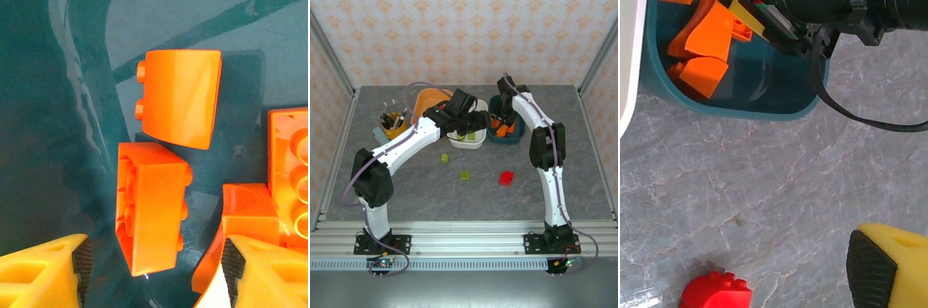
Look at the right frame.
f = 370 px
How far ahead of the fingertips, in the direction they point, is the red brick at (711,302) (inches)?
About 4.6 inches.
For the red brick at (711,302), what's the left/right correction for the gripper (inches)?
Left 0.4 inches.
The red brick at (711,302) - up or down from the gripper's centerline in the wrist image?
Down.
